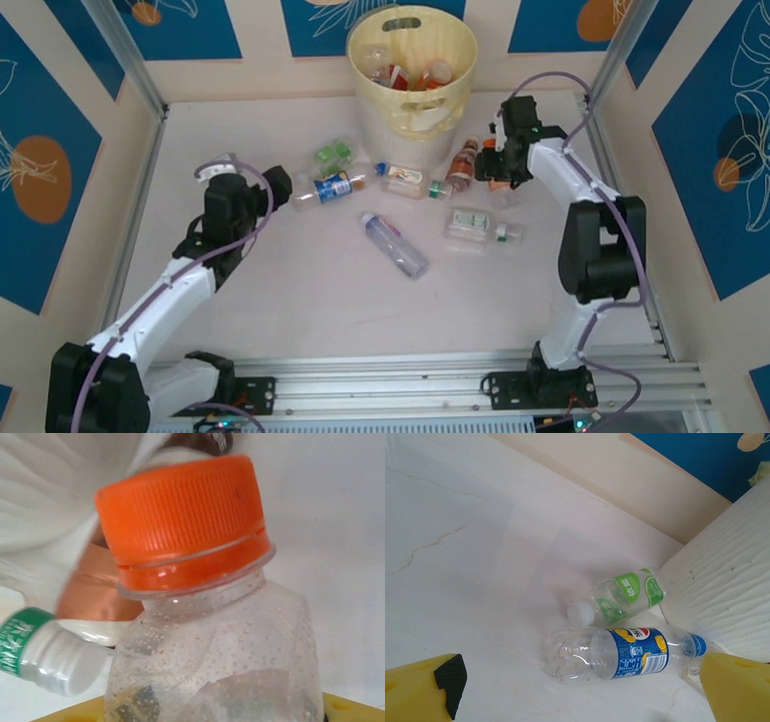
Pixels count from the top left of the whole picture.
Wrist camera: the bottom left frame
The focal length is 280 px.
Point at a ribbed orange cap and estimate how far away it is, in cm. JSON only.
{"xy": [184, 518], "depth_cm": 6.0}
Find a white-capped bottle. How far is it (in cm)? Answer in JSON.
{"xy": [49, 656], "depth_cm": 15.0}
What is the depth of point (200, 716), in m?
0.061
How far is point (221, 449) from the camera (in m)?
0.168
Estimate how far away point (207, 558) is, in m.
0.063
